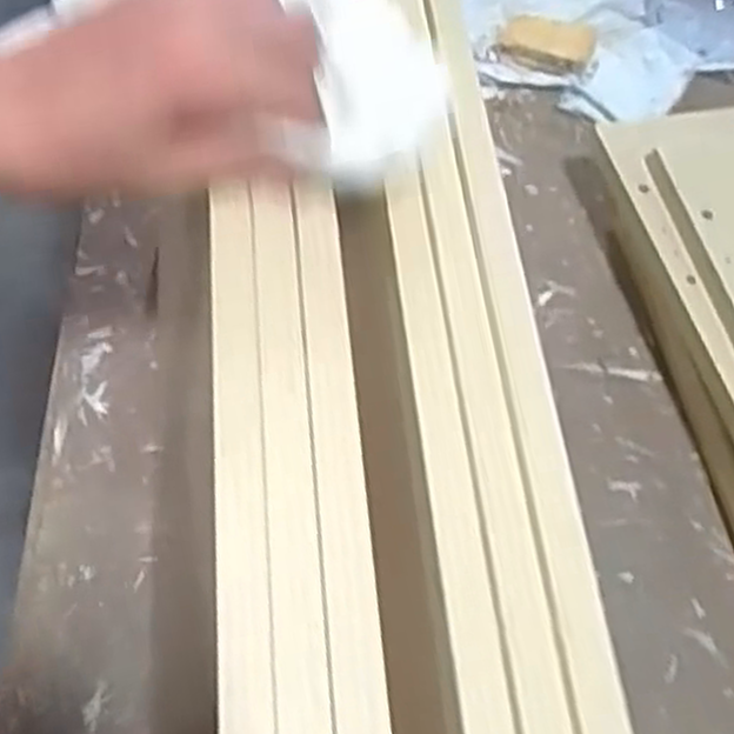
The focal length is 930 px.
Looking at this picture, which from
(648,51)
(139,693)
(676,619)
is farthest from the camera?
(648,51)

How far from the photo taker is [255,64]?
300 mm

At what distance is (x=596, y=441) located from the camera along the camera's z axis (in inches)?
21.18

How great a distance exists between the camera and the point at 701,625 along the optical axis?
0.494 meters

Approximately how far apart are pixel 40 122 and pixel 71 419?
0.239 metres

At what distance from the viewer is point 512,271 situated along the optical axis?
0.341 metres

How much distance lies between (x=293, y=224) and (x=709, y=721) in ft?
1.041

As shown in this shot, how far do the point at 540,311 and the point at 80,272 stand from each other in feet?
0.914

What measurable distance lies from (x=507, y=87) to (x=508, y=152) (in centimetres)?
6.3

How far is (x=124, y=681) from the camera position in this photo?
0.435 meters

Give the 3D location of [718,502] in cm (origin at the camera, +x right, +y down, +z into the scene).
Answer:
(18.0, 6.9, 52.2)

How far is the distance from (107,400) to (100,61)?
0.254 meters

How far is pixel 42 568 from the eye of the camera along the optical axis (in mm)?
450

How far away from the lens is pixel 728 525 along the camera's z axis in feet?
1.698

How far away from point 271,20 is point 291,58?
0.55 inches

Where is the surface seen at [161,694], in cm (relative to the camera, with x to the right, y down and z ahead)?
(-9.8, 15.2, 43.7)

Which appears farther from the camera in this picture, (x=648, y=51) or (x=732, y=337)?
(x=648, y=51)

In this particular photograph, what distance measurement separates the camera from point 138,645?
1.458 feet

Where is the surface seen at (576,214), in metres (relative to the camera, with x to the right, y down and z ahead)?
(0.132, -0.100, 0.621)

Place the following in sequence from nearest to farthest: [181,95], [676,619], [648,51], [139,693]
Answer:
[181,95] < [139,693] < [676,619] < [648,51]

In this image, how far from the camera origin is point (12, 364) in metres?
1.520

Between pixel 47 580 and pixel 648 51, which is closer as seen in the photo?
pixel 47 580
